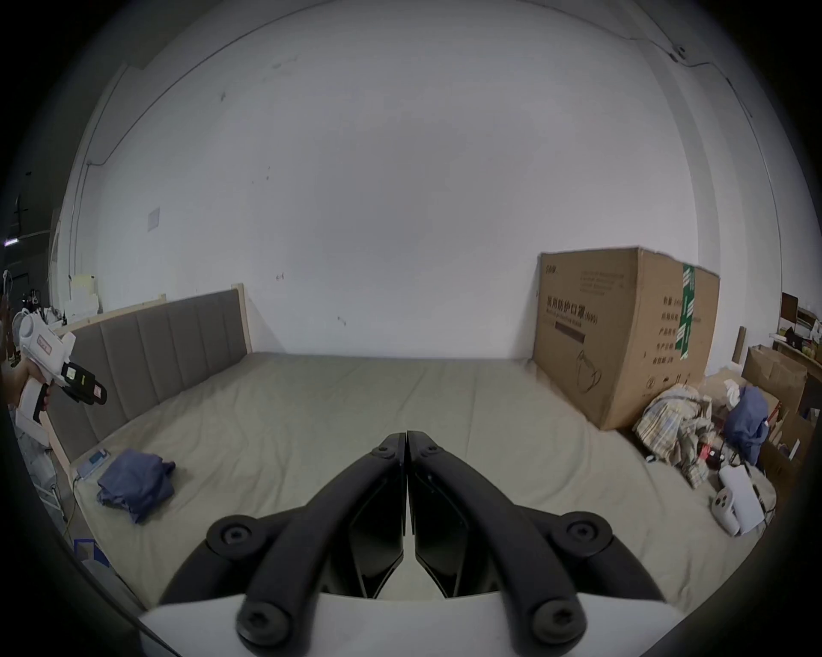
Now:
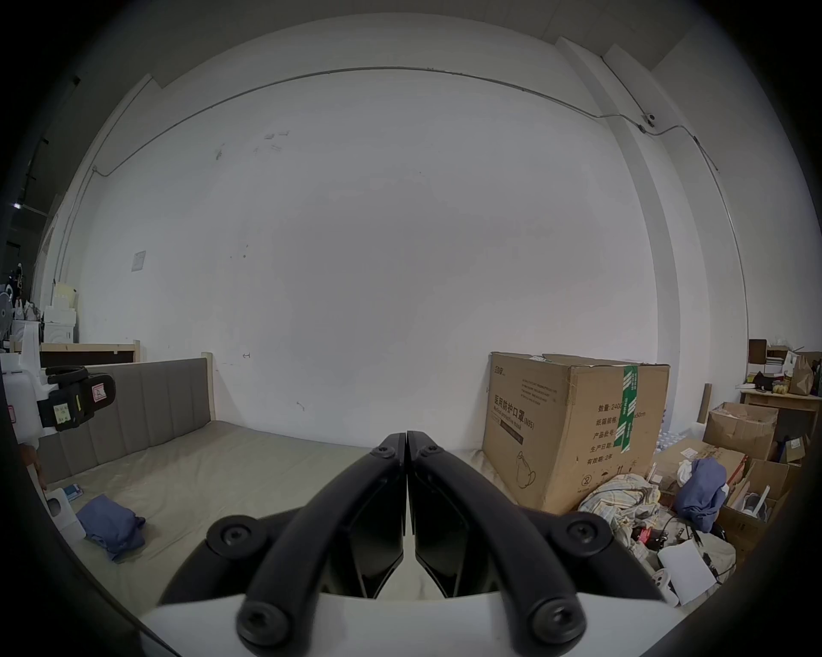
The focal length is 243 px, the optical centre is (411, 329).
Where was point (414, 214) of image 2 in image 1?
[447, 115]
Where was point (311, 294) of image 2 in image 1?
[344, 202]
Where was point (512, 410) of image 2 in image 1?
[569, 308]
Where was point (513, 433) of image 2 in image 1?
[572, 333]
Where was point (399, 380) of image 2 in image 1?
[445, 283]
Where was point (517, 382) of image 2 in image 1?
[574, 277]
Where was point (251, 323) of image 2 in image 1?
[281, 242]
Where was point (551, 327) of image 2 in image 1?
[598, 233]
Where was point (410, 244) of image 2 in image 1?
[447, 144]
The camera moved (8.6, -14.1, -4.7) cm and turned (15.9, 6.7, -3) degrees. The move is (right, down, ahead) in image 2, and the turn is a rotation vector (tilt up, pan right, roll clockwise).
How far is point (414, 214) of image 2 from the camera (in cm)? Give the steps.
Match in image 1: (447, 115)
Lens distortion: too large to triangulate
Estimated depth: about 115.8 cm
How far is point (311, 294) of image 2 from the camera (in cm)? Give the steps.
Match in image 1: (344, 202)
Lens distortion: too large to triangulate
Estimated depth: about 112.9 cm
